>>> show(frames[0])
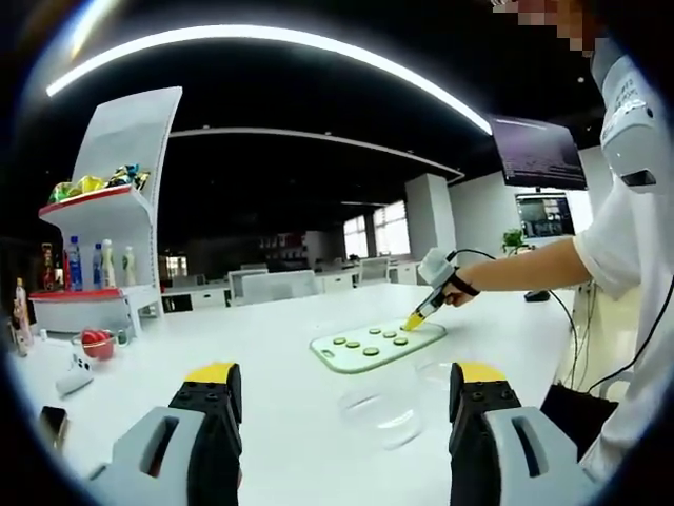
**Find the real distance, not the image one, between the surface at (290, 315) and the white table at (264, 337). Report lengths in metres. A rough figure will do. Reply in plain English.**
From the surface at (290, 315) to the white table at (264, 337) it is 0.25 m.

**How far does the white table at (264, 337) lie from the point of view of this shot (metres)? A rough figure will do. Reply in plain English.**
The image puts the white table at (264, 337) at a depth of 0.55 m.

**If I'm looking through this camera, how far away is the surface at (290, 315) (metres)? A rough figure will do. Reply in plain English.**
The surface at (290, 315) appears at a camera distance of 0.80 m.

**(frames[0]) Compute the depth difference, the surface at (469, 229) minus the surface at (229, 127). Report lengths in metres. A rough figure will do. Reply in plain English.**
Along the optical axis, the surface at (469, 229) is offset behind the surface at (229, 127) by 2.48 m.

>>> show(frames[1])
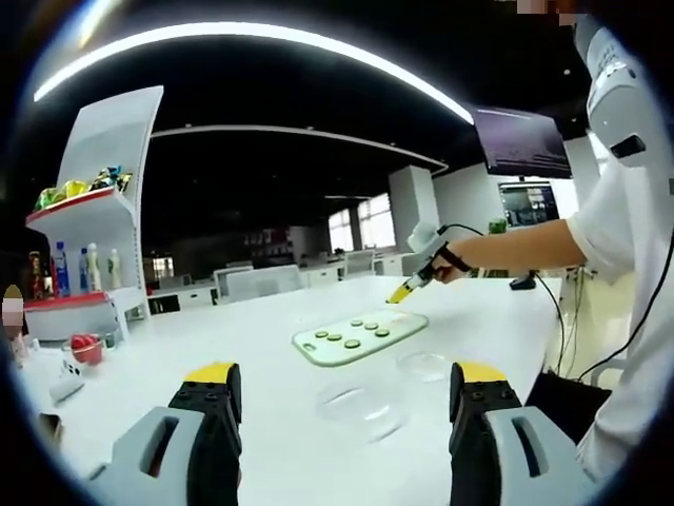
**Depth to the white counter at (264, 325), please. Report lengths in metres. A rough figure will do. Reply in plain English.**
The range from the camera to the white counter at (264, 325) is 0.61 m.

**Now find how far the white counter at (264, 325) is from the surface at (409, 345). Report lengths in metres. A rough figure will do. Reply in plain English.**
A straight line from the surface at (409, 345) to the white counter at (264, 325) would be 0.43 m long.

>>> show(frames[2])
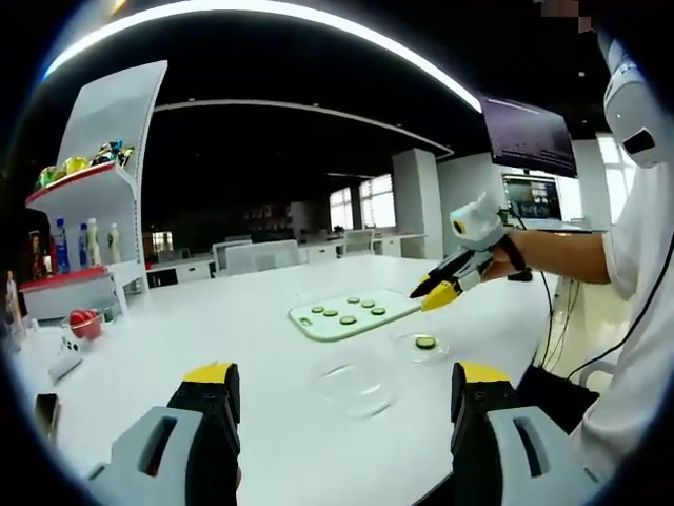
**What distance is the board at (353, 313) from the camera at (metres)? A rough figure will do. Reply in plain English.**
Seen from the camera, the board at (353, 313) lies at a depth of 0.47 m.

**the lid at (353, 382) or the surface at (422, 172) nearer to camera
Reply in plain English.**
Of the lid at (353, 382) and the surface at (422, 172), the one in front from the camera's view is the lid at (353, 382).

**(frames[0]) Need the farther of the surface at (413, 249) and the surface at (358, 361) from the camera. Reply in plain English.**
Of the surface at (413, 249) and the surface at (358, 361), the one sitting further away is the surface at (413, 249).

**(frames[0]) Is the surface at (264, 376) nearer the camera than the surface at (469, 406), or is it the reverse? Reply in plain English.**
The nearer to the camera, of the surface at (264, 376) and the surface at (469, 406), is the surface at (469, 406).

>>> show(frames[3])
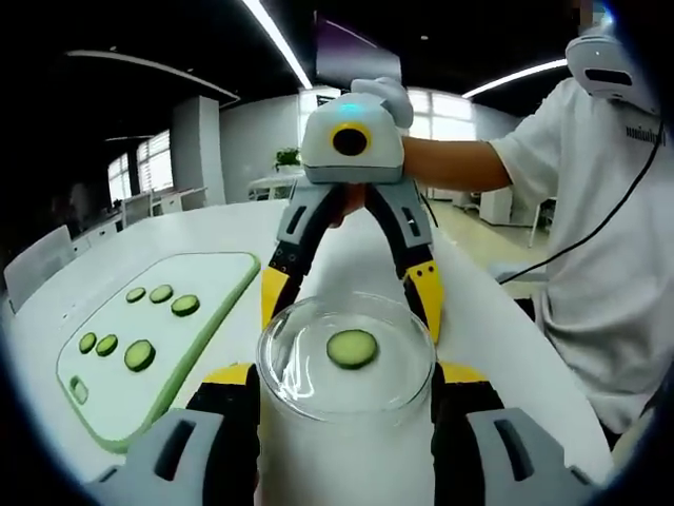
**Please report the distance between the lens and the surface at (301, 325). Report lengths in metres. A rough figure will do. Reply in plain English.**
Relative to the camera, the surface at (301, 325) sits at a depth of 0.14 m.

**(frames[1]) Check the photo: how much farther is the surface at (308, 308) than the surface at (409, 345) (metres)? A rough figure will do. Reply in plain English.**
From the viewpoint, the surface at (308, 308) is farther than the surface at (409, 345) by approximately 0.40 m.

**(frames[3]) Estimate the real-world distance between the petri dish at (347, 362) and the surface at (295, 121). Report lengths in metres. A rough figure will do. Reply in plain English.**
From the petri dish at (347, 362) to the surface at (295, 121) it is 4.88 m.

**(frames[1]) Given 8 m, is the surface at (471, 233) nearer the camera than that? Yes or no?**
yes

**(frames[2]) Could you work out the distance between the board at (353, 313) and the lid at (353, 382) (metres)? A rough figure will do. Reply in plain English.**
The 3D distance between the board at (353, 313) and the lid at (353, 382) comes to 0.22 m.

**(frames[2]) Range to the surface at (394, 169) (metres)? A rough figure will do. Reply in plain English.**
Along the camera's viewing axis, the surface at (394, 169) is 4.69 m out.

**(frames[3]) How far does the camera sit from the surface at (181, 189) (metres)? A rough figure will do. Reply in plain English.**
The distance from the camera to the surface at (181, 189) is 3.32 m.

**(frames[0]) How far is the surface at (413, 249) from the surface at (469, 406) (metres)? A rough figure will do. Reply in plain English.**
Straight-line distance, the surface at (413, 249) to the surface at (469, 406): 4.99 m.

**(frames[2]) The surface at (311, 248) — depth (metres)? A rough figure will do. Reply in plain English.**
Relative to the camera, the surface at (311, 248) sits at a depth of 2.72 m.

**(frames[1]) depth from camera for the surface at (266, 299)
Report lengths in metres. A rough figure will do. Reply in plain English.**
In camera coordinates, the surface at (266, 299) has a depth of 1.06 m.

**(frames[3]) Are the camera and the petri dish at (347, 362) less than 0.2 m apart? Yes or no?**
yes

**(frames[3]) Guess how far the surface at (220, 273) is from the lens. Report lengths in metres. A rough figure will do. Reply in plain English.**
From the lens, the surface at (220, 273) is about 0.23 m away.

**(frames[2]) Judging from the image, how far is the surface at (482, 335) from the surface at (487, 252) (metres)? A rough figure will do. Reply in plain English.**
Measured point to point, the surface at (482, 335) and the surface at (487, 252) are 0.14 m apart.

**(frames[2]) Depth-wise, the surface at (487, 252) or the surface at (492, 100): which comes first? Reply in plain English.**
Of the surface at (487, 252) and the surface at (492, 100), the shallower in depth is the surface at (487, 252).

